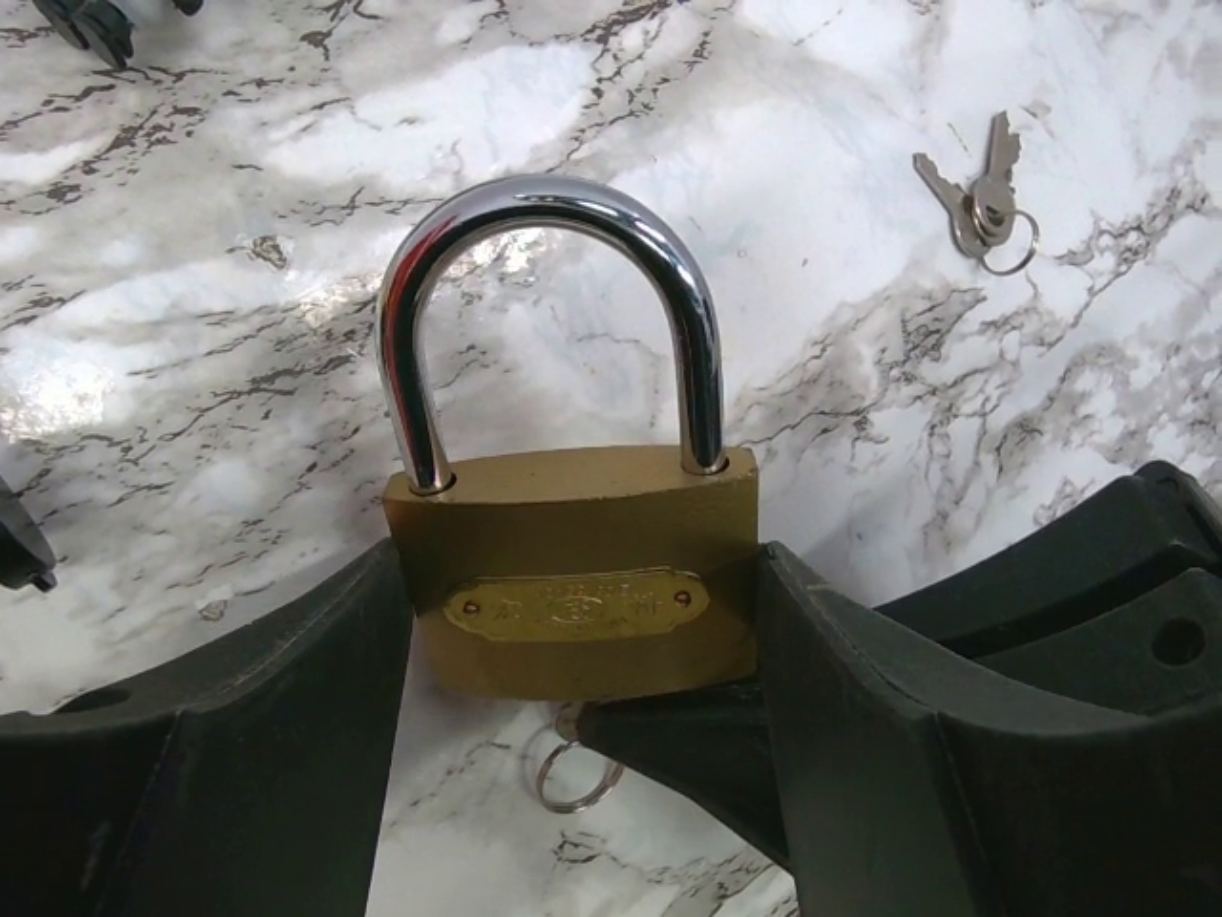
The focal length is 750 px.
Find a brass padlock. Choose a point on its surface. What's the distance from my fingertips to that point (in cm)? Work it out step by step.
Where the fingertips would meet: pixel (584, 562), depth ≈ 14.9 cm
Brass padlock: pixel (575, 574), depth ≈ 13.6 cm
Ahead = object depth - fingertip depth = 13.6 - 14.9 = -1.3 cm
Right of the fingertips ≈ -0.1 cm
Down from the fingertips ≈ 0.1 cm
Straight-line distance = √(ahead² + right² + down²) = √((-1.3)² + (-0.1)² + 0.1²) = 1.3 cm
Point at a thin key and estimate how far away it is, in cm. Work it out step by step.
Position in the image: (948, 191)
Edge pixels: (927, 154), (981, 255)
Size in pixels = √((981 - 927)² + (255 - 154)²) = 115 px
Actual size ≈ 3.6 cm
Distance = focal length · actual size / size in pixels = 750 · 3.6 / 115 = 23.5 cm
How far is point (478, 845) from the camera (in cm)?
17.0
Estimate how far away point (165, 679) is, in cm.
8.2
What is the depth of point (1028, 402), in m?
0.251
